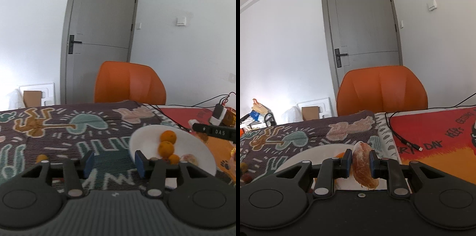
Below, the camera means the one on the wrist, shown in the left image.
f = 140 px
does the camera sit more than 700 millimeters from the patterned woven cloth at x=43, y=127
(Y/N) N
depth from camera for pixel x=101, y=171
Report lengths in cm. Roughly 23.6 centimeters
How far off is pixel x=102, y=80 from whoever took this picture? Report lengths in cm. Roughly 70.0 centimeters
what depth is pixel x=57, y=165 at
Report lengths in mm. Roughly 87 millimeters
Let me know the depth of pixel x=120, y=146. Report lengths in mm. Roughly 308 millimeters
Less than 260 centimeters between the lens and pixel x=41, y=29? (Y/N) Y
